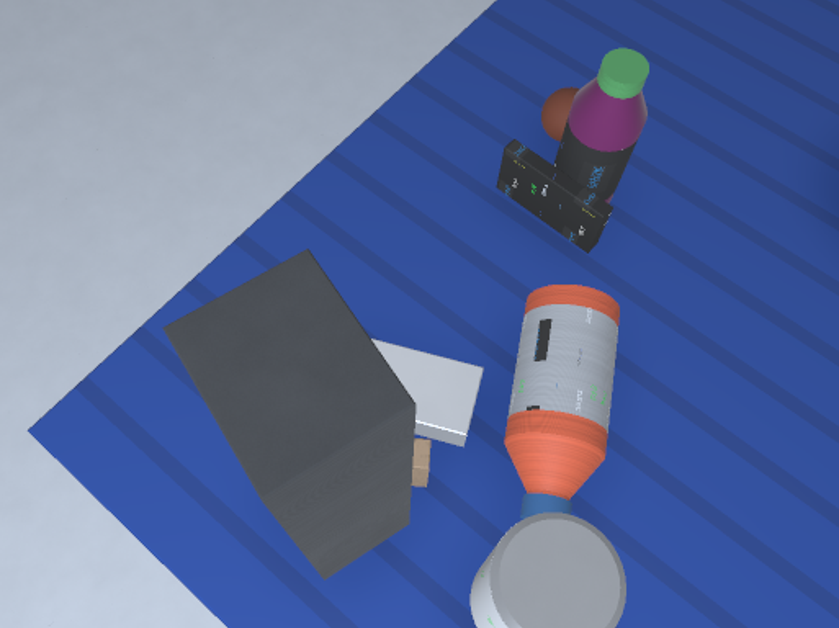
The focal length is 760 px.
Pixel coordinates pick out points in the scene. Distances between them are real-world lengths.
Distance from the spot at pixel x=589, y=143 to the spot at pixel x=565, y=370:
163 millimeters
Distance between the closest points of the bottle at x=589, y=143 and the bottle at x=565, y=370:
98 millimeters
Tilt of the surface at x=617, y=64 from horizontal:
0°
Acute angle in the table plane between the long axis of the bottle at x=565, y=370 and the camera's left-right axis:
79°
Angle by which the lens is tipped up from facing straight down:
26°
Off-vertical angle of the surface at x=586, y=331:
79°
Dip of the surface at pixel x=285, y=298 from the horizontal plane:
0°
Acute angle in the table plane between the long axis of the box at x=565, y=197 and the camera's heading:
51°
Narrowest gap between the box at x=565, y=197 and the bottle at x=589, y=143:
8 millimeters
